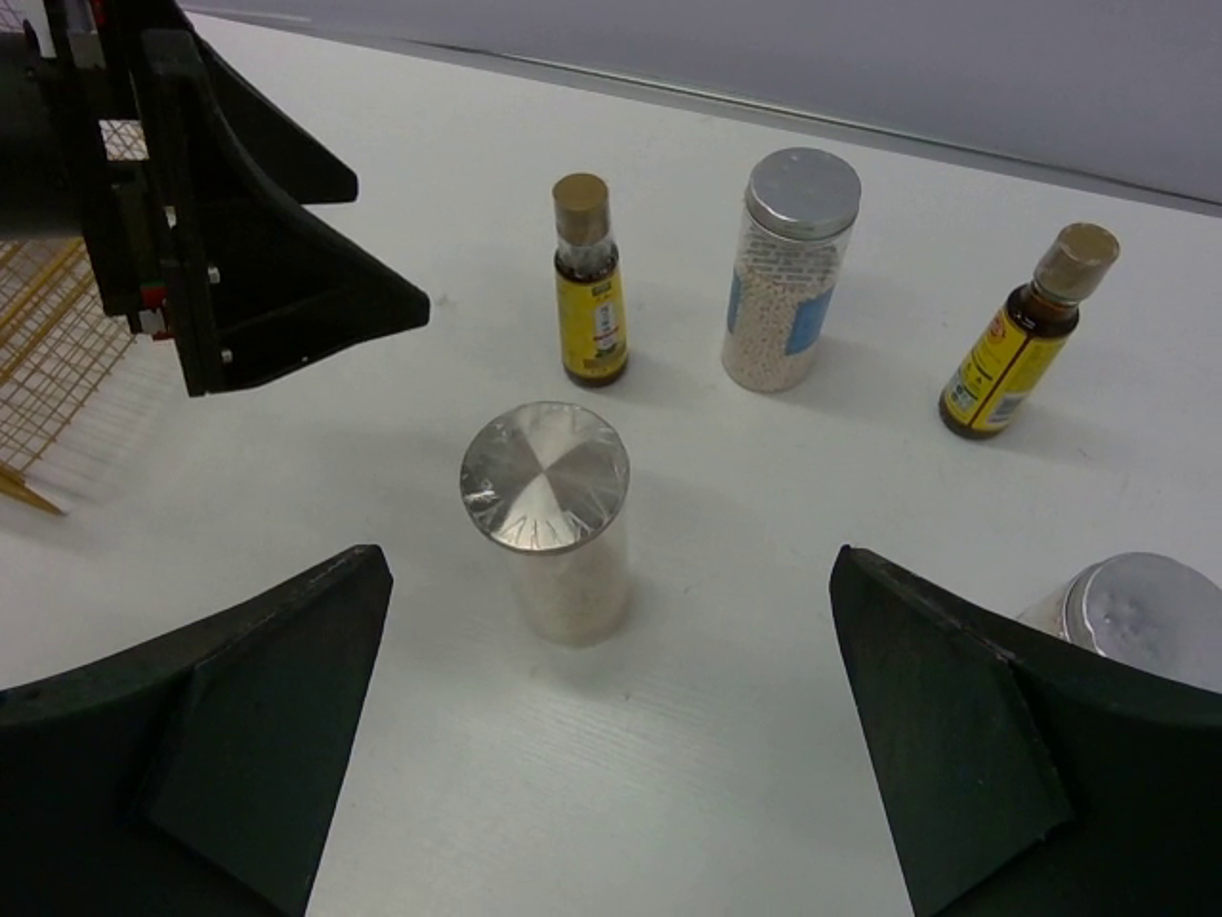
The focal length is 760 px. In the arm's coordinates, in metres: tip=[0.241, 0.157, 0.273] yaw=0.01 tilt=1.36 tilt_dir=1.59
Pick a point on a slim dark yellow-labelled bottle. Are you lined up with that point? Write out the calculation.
Slim dark yellow-labelled bottle: pixel (1033, 325)
Spot straight below the gripper: (632, 755)
Gap right in the picture: about 0.211 m
Gap up in the picture: about 0.190 m
Picture right, in the arm's axes = (cos(yaw), sin(yaw)) = (cos(0.01), sin(0.01)) = (1.000, 0.010)
Picture up, in the arm's axes = (-sin(yaw), cos(yaw)) = (-0.010, 1.000)
Move = gap right * picture right + gap up * picture up = 0.211 * (1.000, 0.010) + 0.190 * (-0.010, 1.000) = (0.209, 0.192) m
Goal = tip + move = (0.241, 0.157) + (0.209, 0.192) = (0.450, 0.349) m
Length of the move = sqrt(0.209^2 + 0.192^2) = 0.284 m
Lined up (within 0.02 m)? 0.284 >= 0.02, so no
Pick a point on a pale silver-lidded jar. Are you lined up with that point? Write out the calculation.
Pale silver-lidded jar: pixel (545, 469)
Spot straight below the gripper: (632, 755)
Gap right in the picture: about -0.030 m
Gap up in the picture: about 0.087 m
Picture right, in the arm's axes = (cos(yaw), sin(yaw)) = (cos(0.01), sin(0.01)) = (1.000, 0.010)
Picture up, in the arm's axes = (-sin(yaw), cos(yaw)) = (-0.010, 1.000)
Move = gap right * picture right + gap up * picture up = -0.030 * (1.000, 0.010) + 0.087 * (-0.010, 1.000) = (-0.031, 0.087) m
Goal = tip + move = (0.241, 0.157) + (-0.031, 0.087) = (0.210, 0.244) m
Length of the move = sqrt((-0.031)^2 + 0.087^2) = 0.092 m
Lined up (within 0.02 m)? 0.092 >= 0.02, so no
